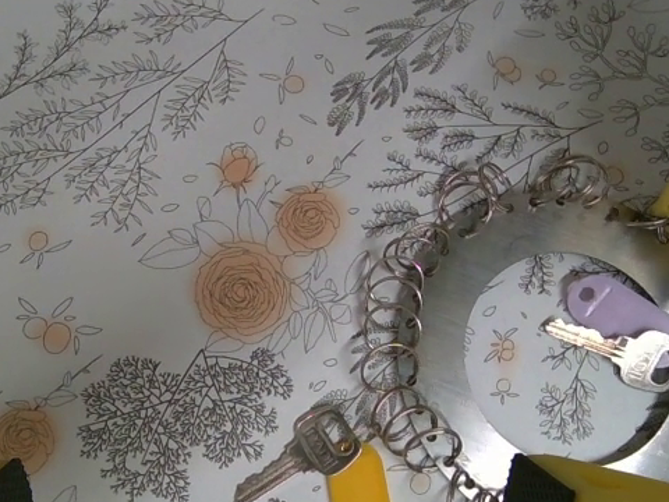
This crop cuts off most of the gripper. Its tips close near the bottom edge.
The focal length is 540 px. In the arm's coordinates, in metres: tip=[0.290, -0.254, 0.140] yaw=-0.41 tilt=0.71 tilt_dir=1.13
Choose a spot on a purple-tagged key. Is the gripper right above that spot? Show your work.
Purple-tagged key: pixel (615, 326)
Spot straight below the gripper: (260, 451)
Error right in the image ≈ 0.149 m
Error up in the image ≈ 0.048 m
Image right, in the arm's axes = (cos(yaw), sin(yaw)) = (cos(-0.41), sin(-0.41)) = (0.917, -0.399)
Image up, in the arm's axes = (-sin(yaw), cos(yaw)) = (0.399, 0.917)
Move = error right · image right + error up · image up = 0.149 · (0.917, -0.399) + 0.048 · (0.399, 0.917) = (0.156, -0.015) m
Goal = tip + move = (0.290, -0.254) + (0.156, -0.015) = (0.446, -0.269) m
Distance to move = √(0.156² + (-0.015)²) = 0.157 m
Lined up (within 0.02 m)? 0.157 ≥ 0.02, so no
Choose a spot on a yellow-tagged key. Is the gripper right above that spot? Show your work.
Yellow-tagged key: pixel (346, 473)
Spot straight below the gripper: (260, 451)
Error right in the image ≈ 0.033 m
Error up in the image ≈ -0.008 m
Image right, in the arm's axes = (cos(yaw), sin(yaw)) = (cos(-0.41), sin(-0.41)) = (0.917, -0.399)
Image up, in the arm's axes = (-sin(yaw), cos(yaw)) = (0.399, 0.917)
Move = error right · image right + error up · image up = 0.033 · (0.917, -0.399) + (-0.008) · (0.399, 0.917) = (0.027, -0.021) m
Goal = tip + move = (0.290, -0.254) + (0.027, -0.021) = (0.317, -0.275) m
Distance to move = √(0.027² + (-0.021)²) = 0.034 m
Lined up (within 0.02 m)? 0.034 ≥ 0.02, so no
